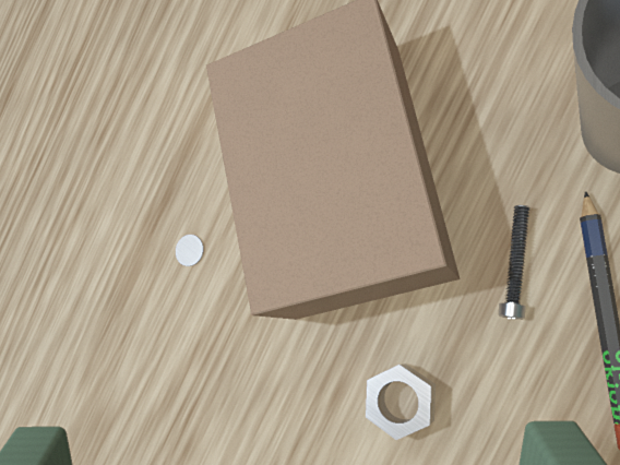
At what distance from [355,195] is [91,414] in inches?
9.31

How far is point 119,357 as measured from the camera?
0.365 m

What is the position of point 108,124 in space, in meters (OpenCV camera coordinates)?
(-0.143, -0.076, 0.402)

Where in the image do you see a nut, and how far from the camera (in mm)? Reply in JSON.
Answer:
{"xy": [381, 409], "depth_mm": 290}

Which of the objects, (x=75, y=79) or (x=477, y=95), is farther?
(x=75, y=79)

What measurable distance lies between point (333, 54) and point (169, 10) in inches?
6.88

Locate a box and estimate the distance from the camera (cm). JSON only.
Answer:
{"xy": [328, 167], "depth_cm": 27.2}

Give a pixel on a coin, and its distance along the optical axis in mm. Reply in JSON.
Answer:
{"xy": [189, 250], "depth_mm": 358}

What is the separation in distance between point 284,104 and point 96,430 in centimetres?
24.3

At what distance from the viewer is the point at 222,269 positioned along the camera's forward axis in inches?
13.78

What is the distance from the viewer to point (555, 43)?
0.305 m

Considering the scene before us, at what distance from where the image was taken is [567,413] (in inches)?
10.72

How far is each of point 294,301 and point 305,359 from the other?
69 millimetres

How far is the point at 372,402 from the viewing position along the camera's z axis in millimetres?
287

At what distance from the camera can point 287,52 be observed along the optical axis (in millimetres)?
291

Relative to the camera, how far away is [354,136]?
270 millimetres

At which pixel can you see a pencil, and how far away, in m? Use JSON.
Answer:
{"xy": [609, 329], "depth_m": 0.265}

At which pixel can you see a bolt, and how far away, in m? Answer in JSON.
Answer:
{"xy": [515, 265], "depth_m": 0.283}

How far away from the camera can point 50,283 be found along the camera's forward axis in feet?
1.297

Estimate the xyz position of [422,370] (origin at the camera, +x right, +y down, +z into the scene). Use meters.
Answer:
(0.059, 0.073, 0.298)
